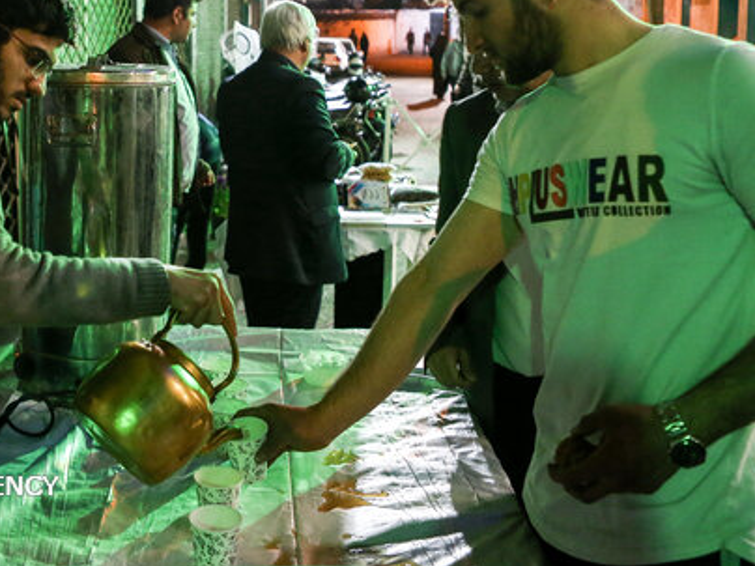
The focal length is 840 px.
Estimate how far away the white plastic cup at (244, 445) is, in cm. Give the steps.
Opposite edges: (248, 416), (247, 482)
Real span ≈ 14.5 cm
Apparent span = sqrt((248 - 247)^2 + (482 - 416)^2) = 66 px
Depth = focal length * real span / apparent span = 840 * 14.5 / 66 = 184.5 cm
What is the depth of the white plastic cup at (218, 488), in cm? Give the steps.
Opposite edges: (193, 479), (244, 479)
Real span ≈ 10.5 cm
Apparent span = 244 - 193 = 51 px
Depth = focal length * real span / apparent span = 840 * 10.5 / 51 = 172.9 cm
